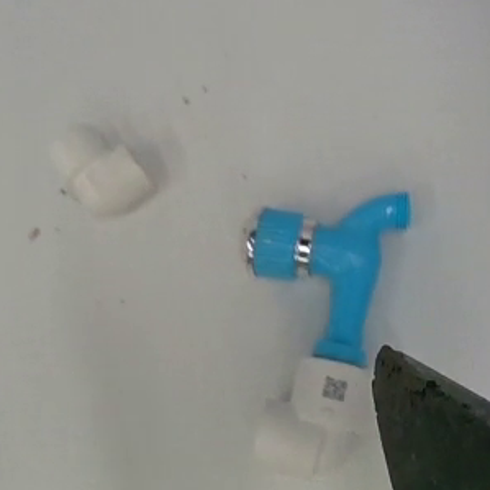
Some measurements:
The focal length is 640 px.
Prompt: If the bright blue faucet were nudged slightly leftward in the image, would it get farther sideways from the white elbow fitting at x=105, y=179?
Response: no

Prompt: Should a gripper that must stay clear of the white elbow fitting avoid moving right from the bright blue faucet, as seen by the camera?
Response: no

